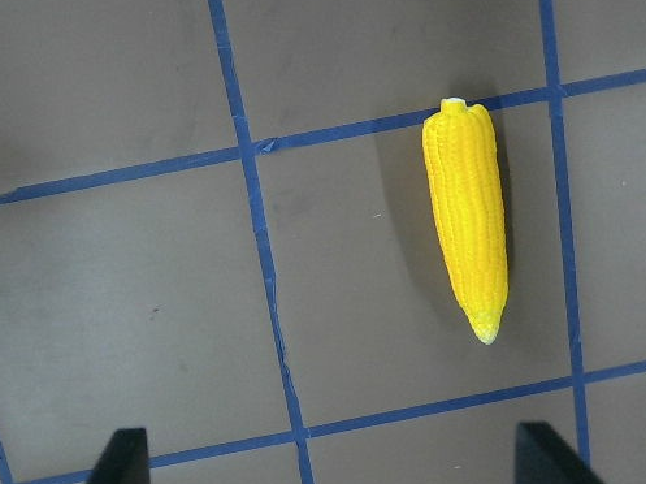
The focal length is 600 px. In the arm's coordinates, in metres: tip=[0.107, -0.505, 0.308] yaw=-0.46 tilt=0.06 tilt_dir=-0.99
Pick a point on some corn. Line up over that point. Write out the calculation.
Corn: at (458, 135)
Spot straight below the gripper: (281, 242)
Gap right in the picture: about 0.122 m
Gap up in the picture: about 0.080 m
Picture right, in the arm's axes = (cos(yaw), sin(yaw)) = (cos(-0.46), sin(-0.46)) = (0.896, -0.444)
Picture up, in the arm's axes = (-sin(yaw), cos(yaw)) = (0.444, 0.896)
Move = gap right * picture right + gap up * picture up = 0.122 * (0.896, -0.444) + 0.080 * (0.444, 0.896) = (0.145, 0.018) m
Goal = tip + move = (0.107, -0.505) + (0.145, 0.018) = (0.252, -0.487) m
Distance to move = sqrt(0.145^2 + 0.018^2) = 0.146 m
Lined up already (within 0.02 m)? 0.146 >= 0.02, so no
